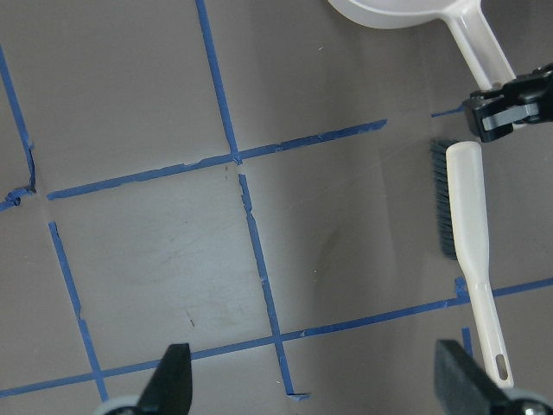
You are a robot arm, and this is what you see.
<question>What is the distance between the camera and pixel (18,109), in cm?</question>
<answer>46.1 cm.</answer>
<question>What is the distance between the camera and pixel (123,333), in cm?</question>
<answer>51.6 cm.</answer>
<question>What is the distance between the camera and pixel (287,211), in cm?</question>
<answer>49.0 cm.</answer>
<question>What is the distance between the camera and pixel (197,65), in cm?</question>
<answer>45.4 cm.</answer>
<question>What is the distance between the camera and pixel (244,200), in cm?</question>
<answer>48.6 cm.</answer>
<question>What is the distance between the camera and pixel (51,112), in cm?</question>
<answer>46.2 cm.</answer>
